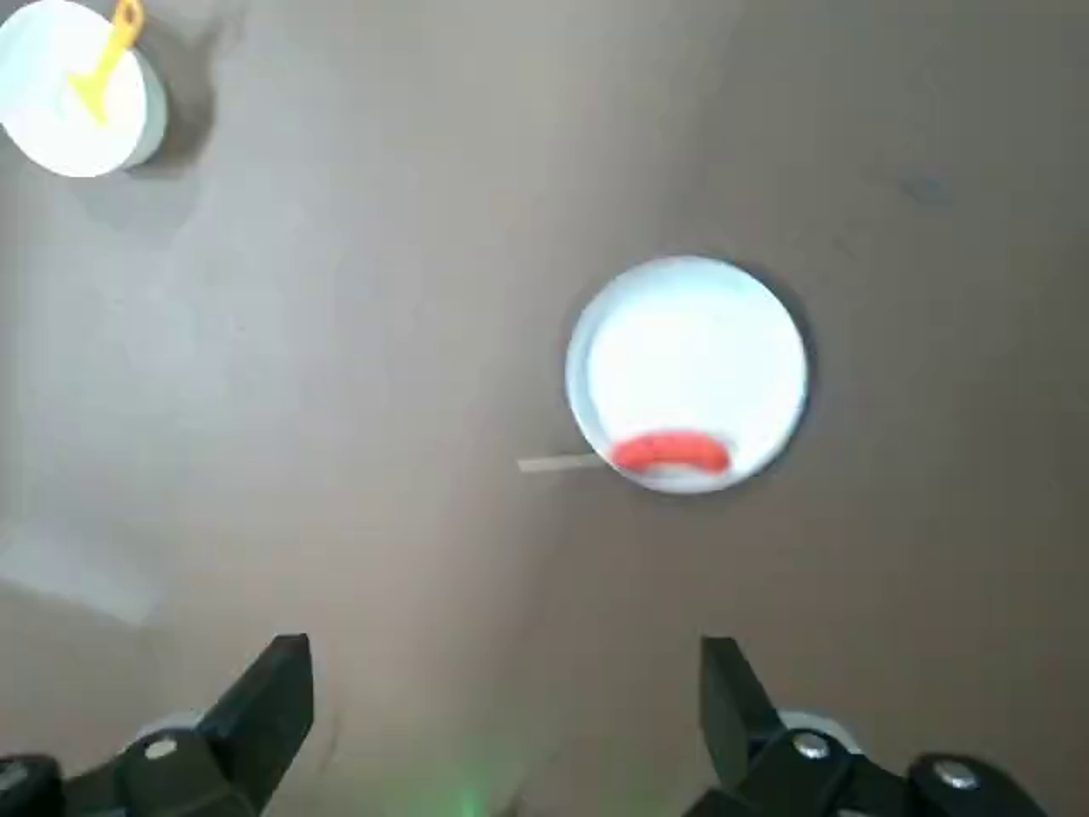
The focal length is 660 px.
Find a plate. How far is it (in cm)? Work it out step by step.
Location: (686, 351)
Edge pixels: (603, 291), (772, 459)
Size in the image = √((772 - 603)² + (459 - 291)²) = 238 px
True size ≈ 19.2 cm
Depth = focal length × true size / size in the image = 660 × 19.2 / 238 = 53.2 cm
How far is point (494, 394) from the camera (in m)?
0.56
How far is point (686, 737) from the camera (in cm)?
61.9
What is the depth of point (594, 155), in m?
0.51
